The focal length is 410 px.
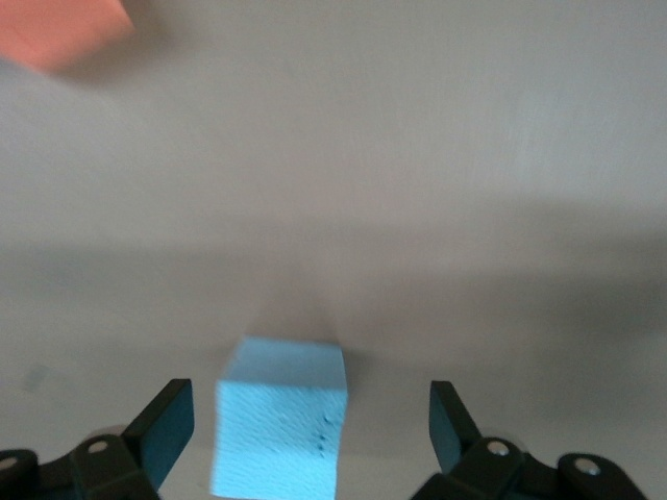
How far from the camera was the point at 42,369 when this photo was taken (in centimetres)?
24.1

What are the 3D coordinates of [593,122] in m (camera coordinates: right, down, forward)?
(0.149, -0.077, 0.232)

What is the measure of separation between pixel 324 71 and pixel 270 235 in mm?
97

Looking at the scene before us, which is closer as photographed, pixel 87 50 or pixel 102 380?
pixel 87 50

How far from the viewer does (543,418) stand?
0.843ft

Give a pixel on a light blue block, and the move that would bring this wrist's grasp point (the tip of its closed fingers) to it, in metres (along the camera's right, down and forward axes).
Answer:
(279,414), offset (-0.016, 0.010, 0.019)

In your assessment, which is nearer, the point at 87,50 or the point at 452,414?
the point at 452,414

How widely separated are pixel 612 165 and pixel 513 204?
0.06 metres

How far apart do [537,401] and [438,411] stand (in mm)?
156

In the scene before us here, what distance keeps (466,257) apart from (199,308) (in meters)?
0.16

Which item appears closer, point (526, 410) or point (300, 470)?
point (300, 470)

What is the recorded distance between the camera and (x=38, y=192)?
0.746 feet

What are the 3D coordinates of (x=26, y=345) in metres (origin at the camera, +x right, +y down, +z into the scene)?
(-0.185, 0.054, 0.239)

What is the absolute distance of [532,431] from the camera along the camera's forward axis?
25.8 centimetres

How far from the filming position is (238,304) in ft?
0.79

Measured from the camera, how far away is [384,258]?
239 mm

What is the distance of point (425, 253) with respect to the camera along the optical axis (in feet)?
0.79

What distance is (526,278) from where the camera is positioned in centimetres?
24.4
